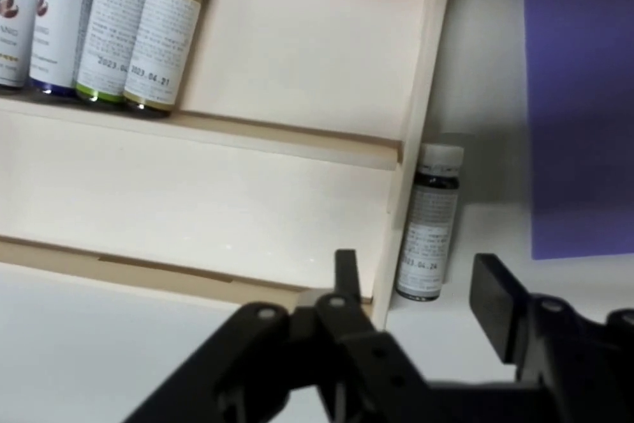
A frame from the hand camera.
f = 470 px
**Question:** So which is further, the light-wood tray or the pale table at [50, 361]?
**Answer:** pale table

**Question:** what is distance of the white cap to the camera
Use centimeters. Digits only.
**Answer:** 22.0

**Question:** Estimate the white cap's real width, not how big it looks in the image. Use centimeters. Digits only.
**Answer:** 2.1

